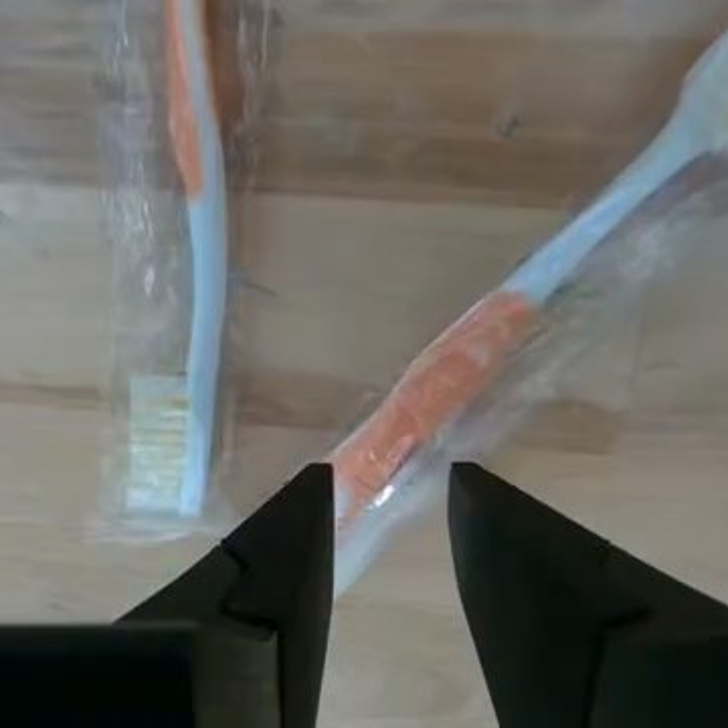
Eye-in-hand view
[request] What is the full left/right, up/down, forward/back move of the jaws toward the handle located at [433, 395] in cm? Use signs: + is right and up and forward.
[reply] [1.0, 0.8, 2.1]
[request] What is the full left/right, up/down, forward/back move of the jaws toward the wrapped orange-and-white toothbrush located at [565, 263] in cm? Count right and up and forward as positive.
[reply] [3.1, 3.4, 1.5]
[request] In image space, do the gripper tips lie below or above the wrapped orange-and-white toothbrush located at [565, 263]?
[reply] below
